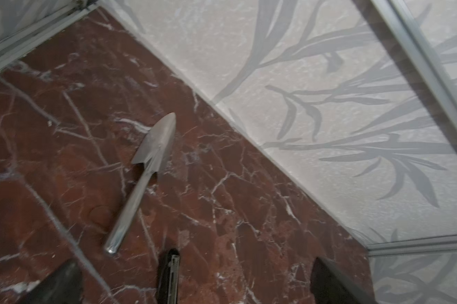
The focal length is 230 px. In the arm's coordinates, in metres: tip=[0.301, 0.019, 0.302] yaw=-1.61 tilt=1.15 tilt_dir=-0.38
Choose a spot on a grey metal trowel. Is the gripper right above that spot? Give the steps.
Grey metal trowel: pixel (154, 151)
Spot straight below the gripper: (54, 291)
Gap right in the picture ≈ 0.100 m
Gap up in the picture ≈ 0.206 m
Picture right, in the arm's axes = (cos(yaw), sin(yaw)) = (cos(-1.61), sin(-1.61)) = (-0.039, -0.999)
Picture up, in the arm's axes = (-sin(yaw), cos(yaw)) = (0.999, -0.039)
Move = gap right · picture right + gap up · picture up = 0.100 · (-0.039, -0.999) + 0.206 · (0.999, -0.039) = (0.202, -0.108) m
New position = tip + move = (0.301, 0.019) + (0.202, -0.108) = (0.503, -0.089) m
Length of the move = √(0.202² + (-0.108)²) = 0.229 m
Lined up (within 0.02 m)? 0.229 ≥ 0.02, so no
